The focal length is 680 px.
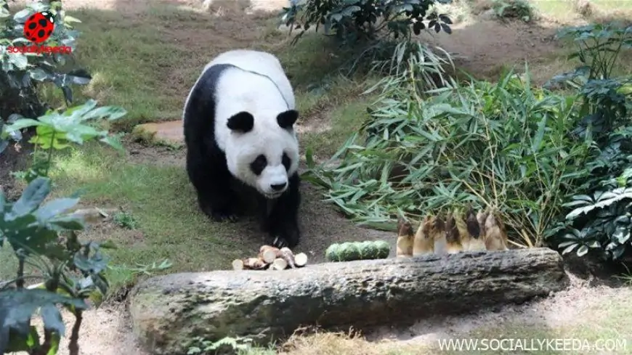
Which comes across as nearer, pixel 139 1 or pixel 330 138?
pixel 330 138

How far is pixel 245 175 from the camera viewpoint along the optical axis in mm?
4809

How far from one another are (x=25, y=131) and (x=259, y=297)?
3.73m

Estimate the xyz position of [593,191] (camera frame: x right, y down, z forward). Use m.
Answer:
(1.89, 0.09, 4.65)

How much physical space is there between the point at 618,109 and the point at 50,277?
4.00 meters

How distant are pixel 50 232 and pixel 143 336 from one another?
4.13ft

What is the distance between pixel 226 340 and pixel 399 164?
2656 millimetres

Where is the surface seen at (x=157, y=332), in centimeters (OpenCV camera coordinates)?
(-80, 78, 346)

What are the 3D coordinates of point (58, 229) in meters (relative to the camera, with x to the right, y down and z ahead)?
(-0.93, 0.19, 2.46)

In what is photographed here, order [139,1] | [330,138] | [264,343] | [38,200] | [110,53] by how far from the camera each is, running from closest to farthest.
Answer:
[38,200] → [264,343] → [330,138] → [110,53] → [139,1]

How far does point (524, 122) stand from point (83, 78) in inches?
148

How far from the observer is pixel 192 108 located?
5.30 metres

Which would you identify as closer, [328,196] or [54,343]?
[54,343]

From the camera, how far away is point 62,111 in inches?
263

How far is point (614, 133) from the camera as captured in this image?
4754 mm

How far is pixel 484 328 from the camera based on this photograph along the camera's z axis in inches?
149

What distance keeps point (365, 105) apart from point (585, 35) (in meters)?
2.65

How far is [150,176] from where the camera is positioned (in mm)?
5730

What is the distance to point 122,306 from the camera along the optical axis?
397 cm

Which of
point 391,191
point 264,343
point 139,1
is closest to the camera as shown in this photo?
point 264,343

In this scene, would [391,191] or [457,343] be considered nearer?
[457,343]

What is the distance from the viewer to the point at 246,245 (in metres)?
4.86

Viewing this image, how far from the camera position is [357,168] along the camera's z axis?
18.8 feet
